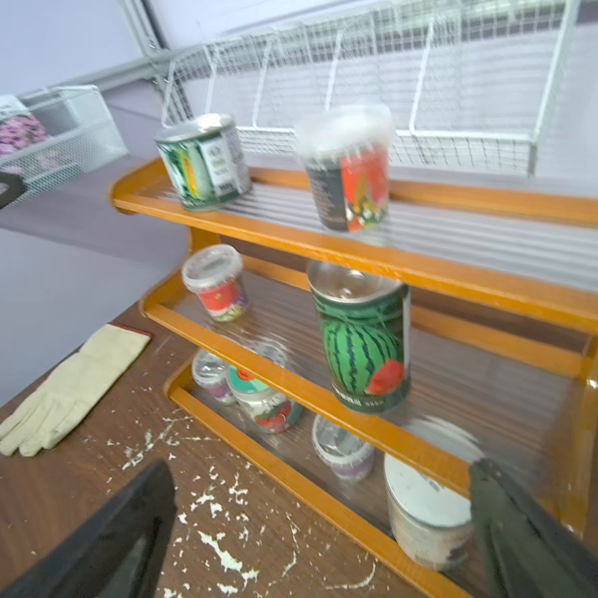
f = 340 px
Do we move right or left to line up with the watermelon tin seen at <363, 304>?
right
Going 8 cm along the direction the fingers point: short of the watermelon tin seen at <363, 304> still? Write 1 for yes and 0 for no.
1
